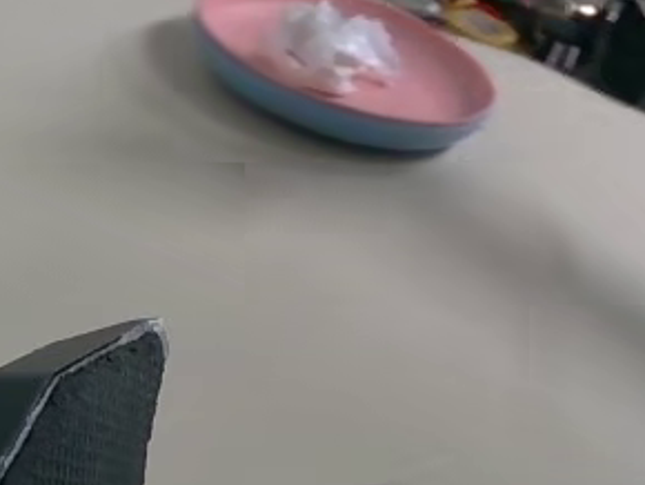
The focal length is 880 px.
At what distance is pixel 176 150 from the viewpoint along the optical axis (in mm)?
432

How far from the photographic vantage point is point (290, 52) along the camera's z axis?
0.542 metres

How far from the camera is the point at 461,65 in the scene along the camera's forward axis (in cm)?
58.1

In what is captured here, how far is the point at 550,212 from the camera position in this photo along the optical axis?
1.599 feet

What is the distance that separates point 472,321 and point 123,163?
173mm

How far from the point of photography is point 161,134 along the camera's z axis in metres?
0.440

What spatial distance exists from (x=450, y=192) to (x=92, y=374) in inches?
15.84

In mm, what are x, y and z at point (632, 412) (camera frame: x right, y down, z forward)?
(127, 70, 345)

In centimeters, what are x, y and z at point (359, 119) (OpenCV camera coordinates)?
(2.0, -6.5, 46.7)

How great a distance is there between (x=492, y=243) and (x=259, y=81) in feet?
0.493

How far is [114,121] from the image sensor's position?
17.30 inches

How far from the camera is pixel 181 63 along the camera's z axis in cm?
51.9

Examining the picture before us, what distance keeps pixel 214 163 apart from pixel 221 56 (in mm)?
80

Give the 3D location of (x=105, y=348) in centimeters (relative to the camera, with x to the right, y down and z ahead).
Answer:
(-2.1, 1.0, 8.7)

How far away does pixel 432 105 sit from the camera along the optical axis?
21.88 inches

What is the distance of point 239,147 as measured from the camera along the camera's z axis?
1.470ft
